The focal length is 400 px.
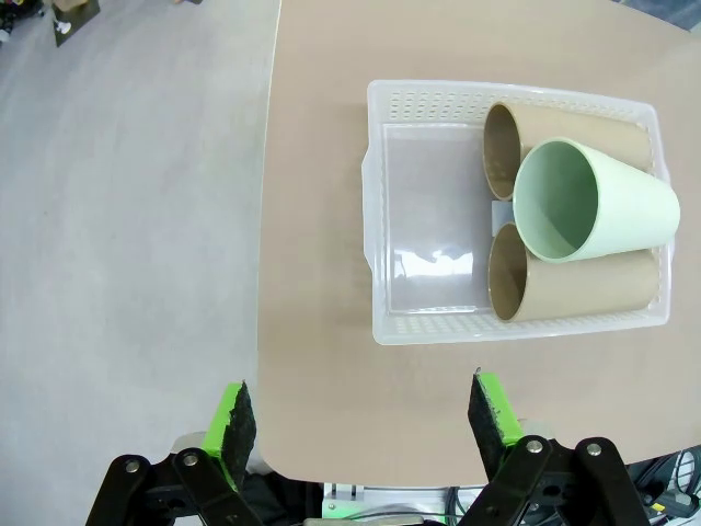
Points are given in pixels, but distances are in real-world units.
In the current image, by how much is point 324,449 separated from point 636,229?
352mm

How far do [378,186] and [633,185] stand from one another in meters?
0.208

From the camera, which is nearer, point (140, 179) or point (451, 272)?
point (451, 272)

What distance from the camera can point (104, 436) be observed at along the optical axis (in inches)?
48.78

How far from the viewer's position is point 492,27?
358 millimetres

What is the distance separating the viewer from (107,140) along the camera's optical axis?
121.6 cm

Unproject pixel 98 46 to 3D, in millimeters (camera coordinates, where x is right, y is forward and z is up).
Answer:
(-1046, 1222, 922)

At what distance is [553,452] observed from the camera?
0.304 feet

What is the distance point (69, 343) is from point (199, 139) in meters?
0.921

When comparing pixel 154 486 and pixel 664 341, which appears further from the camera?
pixel 664 341

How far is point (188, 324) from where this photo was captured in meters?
1.204

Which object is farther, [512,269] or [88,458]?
[88,458]

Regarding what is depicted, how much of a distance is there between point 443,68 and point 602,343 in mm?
336

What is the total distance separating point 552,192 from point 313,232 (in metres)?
0.219

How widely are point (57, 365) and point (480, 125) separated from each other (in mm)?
1655

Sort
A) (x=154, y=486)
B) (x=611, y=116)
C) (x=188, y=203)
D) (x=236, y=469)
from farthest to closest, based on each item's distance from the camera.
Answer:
(x=188, y=203) → (x=611, y=116) → (x=236, y=469) → (x=154, y=486)

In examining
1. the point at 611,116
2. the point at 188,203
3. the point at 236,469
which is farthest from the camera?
the point at 188,203

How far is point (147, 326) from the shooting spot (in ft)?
3.978

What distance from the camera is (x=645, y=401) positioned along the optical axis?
36.0 centimetres

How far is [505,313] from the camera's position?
33.6 cm

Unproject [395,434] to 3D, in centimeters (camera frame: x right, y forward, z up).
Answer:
(4.7, 37.8, -16.8)

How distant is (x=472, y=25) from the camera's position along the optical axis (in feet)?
1.180

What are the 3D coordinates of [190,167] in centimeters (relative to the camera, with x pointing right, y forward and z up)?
(-52.2, 119.6, 33.1)
